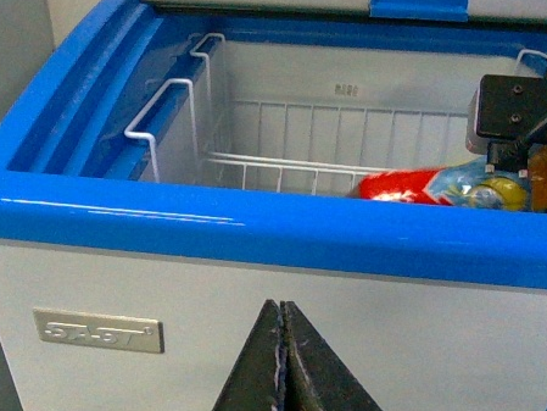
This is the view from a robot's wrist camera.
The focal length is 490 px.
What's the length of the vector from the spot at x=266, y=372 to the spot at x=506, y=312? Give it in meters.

about 0.198 m

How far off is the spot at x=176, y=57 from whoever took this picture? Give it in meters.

about 0.483 m

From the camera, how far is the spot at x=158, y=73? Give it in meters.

about 0.428 m

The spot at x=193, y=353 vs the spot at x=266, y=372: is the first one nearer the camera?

no

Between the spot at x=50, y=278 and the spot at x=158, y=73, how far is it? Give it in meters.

about 0.241 m

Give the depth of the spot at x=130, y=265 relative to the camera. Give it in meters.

about 0.235 m

